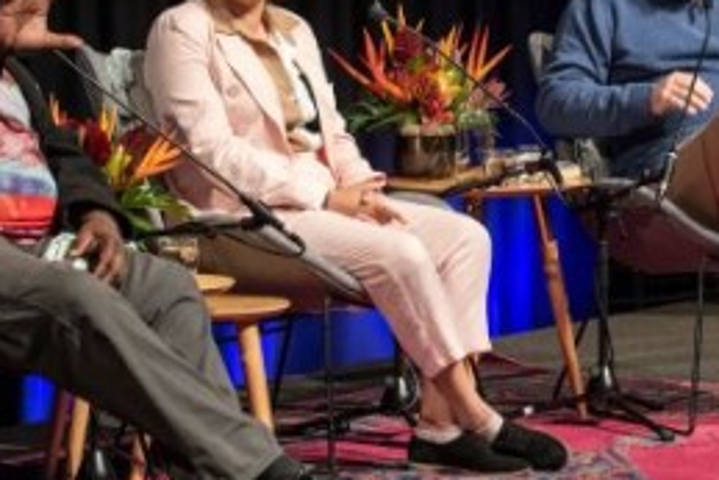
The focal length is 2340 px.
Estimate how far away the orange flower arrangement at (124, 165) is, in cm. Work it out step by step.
Edges: (55, 98), (152, 230)
Real size: about 32.2 cm
Apparent size = sqrt((152 - 55)^2 + (230 - 98)^2) = 164 px
Distance from the camera = focal length * real size / apparent size = 2340 * 32.2 / 164 = 459.4 cm
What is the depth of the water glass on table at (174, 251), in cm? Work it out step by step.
Edges: (154, 251), (200, 251)
Real size: about 9.1 cm
Apparent size = 200 - 154 = 46 px
Distance from the camera = focal length * real size / apparent size = 2340 * 9.1 / 46 = 462.9 cm
